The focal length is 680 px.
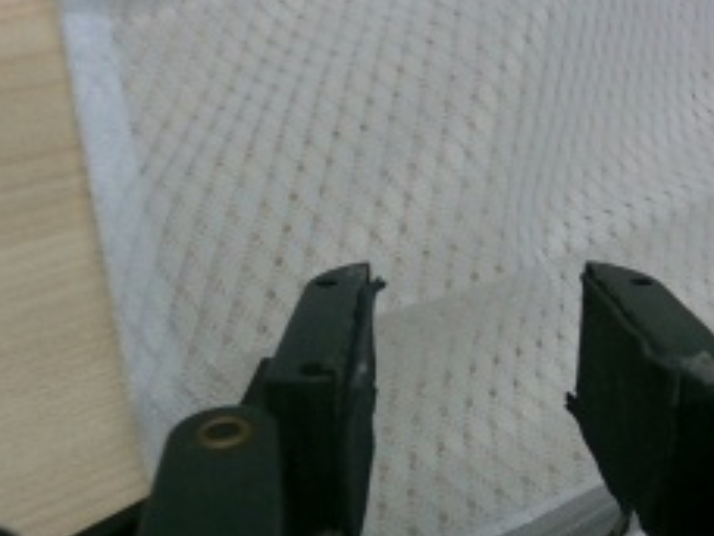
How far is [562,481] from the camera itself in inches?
6.01

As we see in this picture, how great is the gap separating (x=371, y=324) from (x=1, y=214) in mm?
100

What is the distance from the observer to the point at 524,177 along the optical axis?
18.4cm

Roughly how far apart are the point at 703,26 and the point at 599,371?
7.43 inches

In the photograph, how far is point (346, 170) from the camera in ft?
0.572

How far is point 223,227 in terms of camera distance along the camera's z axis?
0.163 m

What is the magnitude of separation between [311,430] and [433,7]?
6.29 inches

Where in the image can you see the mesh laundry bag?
(577,130)

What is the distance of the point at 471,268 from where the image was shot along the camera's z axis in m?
0.170

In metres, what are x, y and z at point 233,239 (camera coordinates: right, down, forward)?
(-0.028, -0.007, 0.162)

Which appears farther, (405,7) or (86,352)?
(405,7)

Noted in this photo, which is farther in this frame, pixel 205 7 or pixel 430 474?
pixel 205 7

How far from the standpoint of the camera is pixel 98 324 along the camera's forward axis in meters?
0.152

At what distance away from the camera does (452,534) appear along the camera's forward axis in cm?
14.3

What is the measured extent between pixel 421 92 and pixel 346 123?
0.025 m

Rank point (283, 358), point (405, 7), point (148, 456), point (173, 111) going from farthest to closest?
point (405, 7) → point (173, 111) → point (148, 456) → point (283, 358)

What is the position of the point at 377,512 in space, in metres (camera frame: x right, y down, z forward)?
(0.005, 0.052, 0.143)

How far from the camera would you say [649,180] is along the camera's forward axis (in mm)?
194
